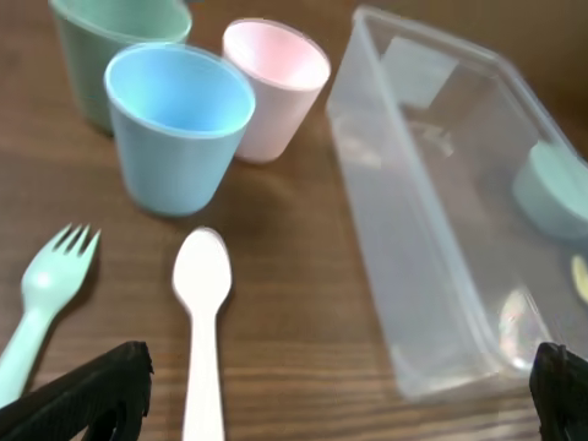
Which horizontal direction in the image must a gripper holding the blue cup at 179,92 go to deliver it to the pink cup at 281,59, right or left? right
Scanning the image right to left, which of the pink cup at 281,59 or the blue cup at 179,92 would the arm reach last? the blue cup
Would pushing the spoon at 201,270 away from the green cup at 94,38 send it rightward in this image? yes
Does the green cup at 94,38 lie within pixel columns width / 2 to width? no
